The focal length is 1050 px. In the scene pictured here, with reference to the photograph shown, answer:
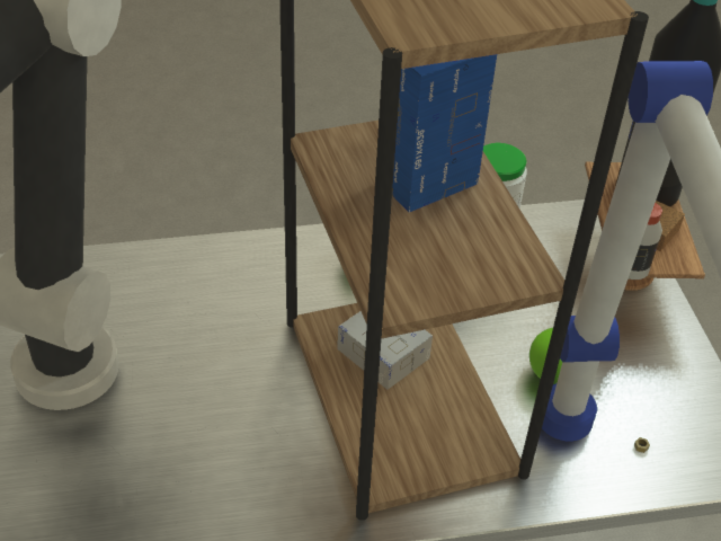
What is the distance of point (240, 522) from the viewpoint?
3.897 feet

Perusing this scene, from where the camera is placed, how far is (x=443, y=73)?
0.998 m

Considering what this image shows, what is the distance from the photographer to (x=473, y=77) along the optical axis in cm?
102.5

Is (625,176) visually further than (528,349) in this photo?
No

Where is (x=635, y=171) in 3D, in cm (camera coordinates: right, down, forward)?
(25.8, -9.2, 98.9)

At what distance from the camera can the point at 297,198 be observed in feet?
8.705

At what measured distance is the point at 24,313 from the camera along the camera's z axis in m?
1.199

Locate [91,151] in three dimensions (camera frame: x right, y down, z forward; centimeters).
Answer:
(-70.9, -31.3, 276.1)

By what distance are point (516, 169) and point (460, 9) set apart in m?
0.633

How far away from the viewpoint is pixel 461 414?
50.86 inches

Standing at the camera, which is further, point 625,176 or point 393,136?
point 625,176

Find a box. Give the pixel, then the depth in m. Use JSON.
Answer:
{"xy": [441, 129], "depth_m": 1.046}

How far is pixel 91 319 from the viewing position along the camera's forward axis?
48.96 inches

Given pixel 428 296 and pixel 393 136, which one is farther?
pixel 428 296

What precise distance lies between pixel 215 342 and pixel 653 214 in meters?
0.580

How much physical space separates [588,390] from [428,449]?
20.2cm

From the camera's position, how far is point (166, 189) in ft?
8.729

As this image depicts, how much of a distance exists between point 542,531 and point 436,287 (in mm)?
367
